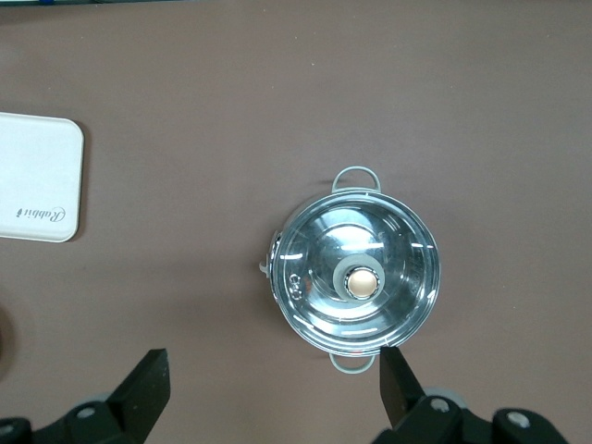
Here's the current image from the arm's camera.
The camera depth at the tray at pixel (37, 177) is 63.4 cm.
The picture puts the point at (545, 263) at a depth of 64.5 cm.
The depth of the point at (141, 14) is 62.8 cm.
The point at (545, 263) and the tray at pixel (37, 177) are 92.9 cm apart.
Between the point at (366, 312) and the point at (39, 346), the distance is 60.2 cm.
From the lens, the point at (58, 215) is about 63.7 cm away.
